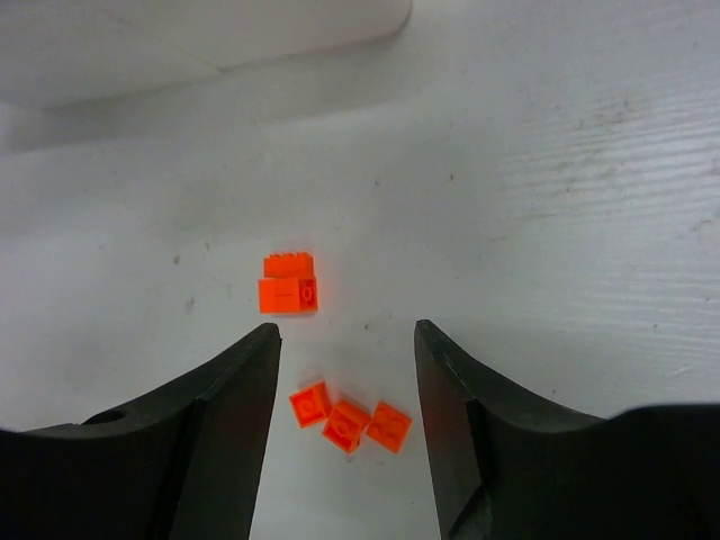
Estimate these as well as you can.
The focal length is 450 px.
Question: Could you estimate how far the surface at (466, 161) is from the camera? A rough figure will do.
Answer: Around 18 cm.

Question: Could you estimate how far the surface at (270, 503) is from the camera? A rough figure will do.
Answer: Around 22 cm.

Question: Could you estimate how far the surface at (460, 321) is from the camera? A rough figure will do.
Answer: Around 18 cm.

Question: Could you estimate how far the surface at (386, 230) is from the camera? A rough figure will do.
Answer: Around 19 cm.

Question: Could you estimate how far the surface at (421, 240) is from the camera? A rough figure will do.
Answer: Around 19 cm.

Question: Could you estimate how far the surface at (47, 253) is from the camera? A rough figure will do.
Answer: Around 31 cm.

